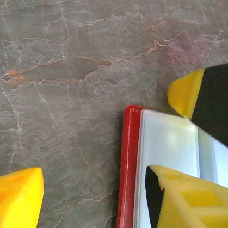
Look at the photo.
**Question:** If we only count the gripper's forward direction, how far is the pale credit card at <167, 147> from the fingertips, in centimeters?
**Answer:** 5.1 cm

**Question:** Give the straight-line distance between the card holder at <129, 163> and the tool tip. (in centimeters)
**Answer:** 4.9 cm

**Question:** Is the pale credit card at <167, 147> positioned to the left or right of the gripper in this frame?
**Answer:** right

